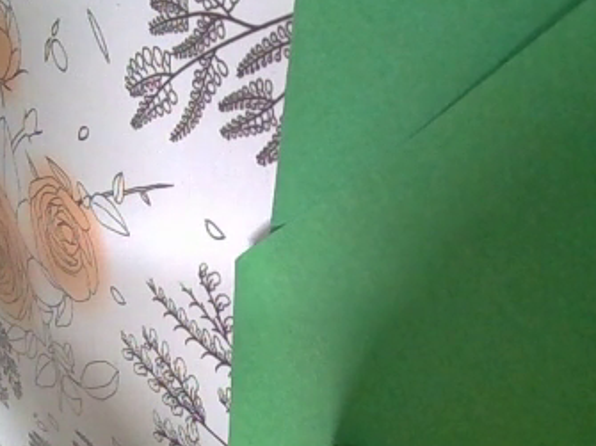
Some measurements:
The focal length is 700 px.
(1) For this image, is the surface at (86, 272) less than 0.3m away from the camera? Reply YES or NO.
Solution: YES
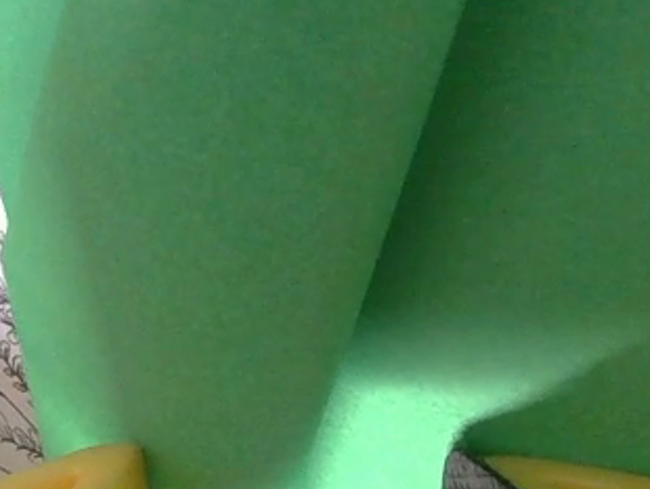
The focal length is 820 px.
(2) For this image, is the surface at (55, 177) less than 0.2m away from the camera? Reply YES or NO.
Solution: YES
